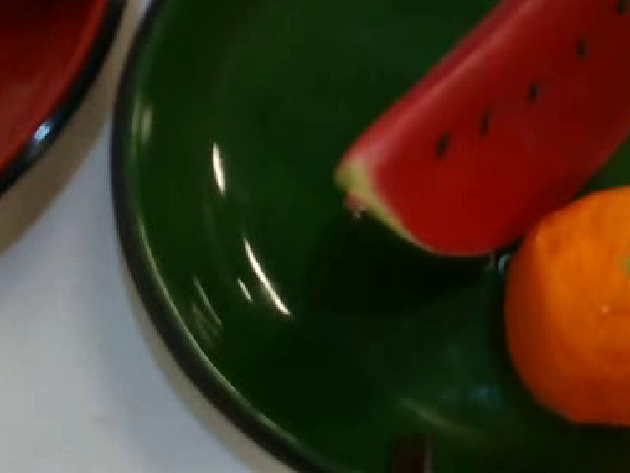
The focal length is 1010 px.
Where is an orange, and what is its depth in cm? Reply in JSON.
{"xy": [619, 289], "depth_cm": 25.8}
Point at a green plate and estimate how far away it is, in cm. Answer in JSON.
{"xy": [335, 339], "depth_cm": 30.0}
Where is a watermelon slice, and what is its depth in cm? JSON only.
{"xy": [537, 96], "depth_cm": 26.3}
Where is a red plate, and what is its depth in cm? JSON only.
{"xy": [12, 67], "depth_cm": 32.1}
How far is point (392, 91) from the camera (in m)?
0.326
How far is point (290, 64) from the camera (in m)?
0.325
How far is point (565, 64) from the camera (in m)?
0.265
